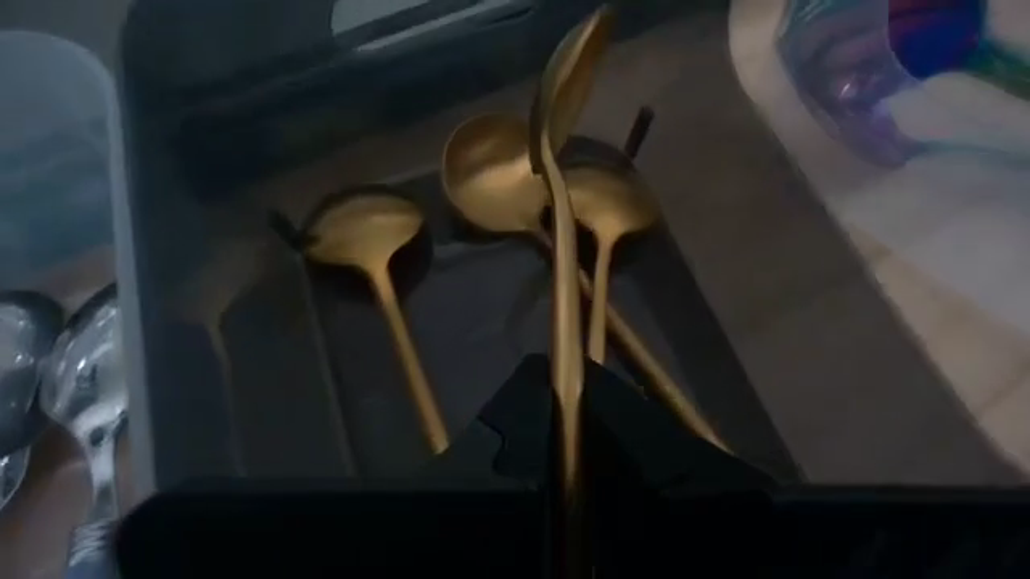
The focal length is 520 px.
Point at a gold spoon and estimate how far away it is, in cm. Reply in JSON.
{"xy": [366, 225], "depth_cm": 16.7}
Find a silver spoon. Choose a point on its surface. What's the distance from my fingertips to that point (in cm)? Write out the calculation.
Where the fingertips would meet: pixel (566, 384), depth ≈ 11.0 cm
Silver spoon: pixel (29, 312), depth ≈ 15.2 cm
Forward = object depth − fingertip depth = 15.2 − 11.0 = 4.2 cm
Right of the fingertips ≈ -15.4 cm
Down from the fingertips ≈ -1.3 cm
Total distance = √(forward² + right² + down²) = √(4.2² + (-15.4)² + (-1.3)²) = 16.0 cm
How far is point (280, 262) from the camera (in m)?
0.17
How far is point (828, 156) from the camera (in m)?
0.20
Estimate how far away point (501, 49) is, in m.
0.19
